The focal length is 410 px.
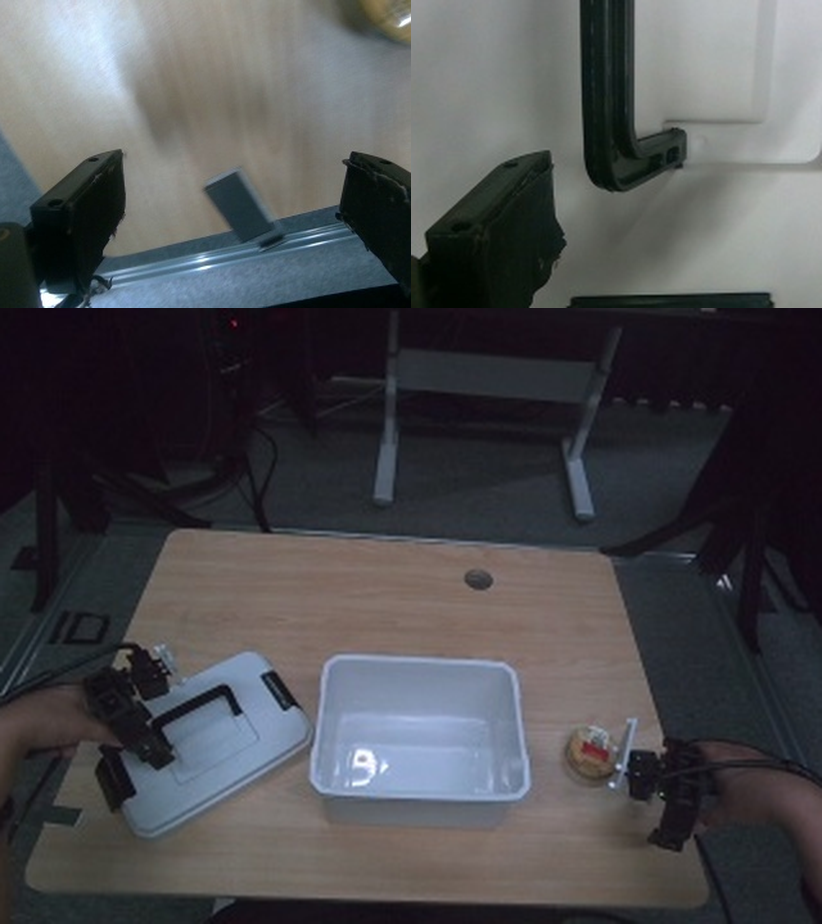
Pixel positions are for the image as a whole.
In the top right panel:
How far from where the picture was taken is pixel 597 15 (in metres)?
0.080

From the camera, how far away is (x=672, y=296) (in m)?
0.139

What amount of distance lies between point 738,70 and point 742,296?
7.7 centimetres

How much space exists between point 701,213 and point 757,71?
0.160 ft

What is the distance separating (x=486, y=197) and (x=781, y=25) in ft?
0.324

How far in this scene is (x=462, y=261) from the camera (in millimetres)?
67

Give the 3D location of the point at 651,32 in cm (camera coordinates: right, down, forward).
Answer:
(1.1, -3.6, 12.3)

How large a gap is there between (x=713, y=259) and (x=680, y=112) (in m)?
0.052

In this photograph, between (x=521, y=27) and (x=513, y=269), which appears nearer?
(x=513, y=269)

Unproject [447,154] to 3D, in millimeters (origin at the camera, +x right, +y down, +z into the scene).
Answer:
(-51, 0, 131)

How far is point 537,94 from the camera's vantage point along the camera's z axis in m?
0.126

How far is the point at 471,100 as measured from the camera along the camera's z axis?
0.127m

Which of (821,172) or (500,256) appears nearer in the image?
(500,256)

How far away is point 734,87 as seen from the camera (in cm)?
12.6

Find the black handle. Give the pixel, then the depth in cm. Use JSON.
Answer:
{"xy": [614, 81], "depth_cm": 8.7}

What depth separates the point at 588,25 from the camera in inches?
3.17

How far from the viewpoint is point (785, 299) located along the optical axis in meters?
0.137
